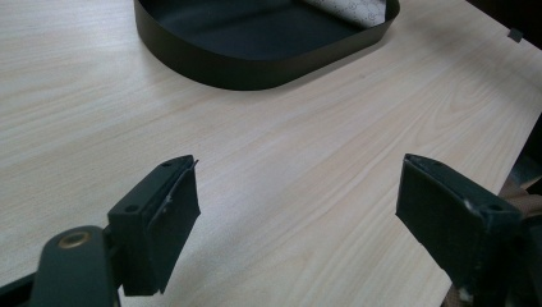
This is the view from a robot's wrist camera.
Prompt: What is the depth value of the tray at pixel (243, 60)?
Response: roughly 18cm

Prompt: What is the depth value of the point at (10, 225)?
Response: roughly 12cm

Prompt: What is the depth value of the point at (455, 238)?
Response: roughly 7cm

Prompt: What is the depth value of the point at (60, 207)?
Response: roughly 13cm

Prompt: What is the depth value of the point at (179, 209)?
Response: roughly 8cm

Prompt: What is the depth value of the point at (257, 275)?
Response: roughly 14cm

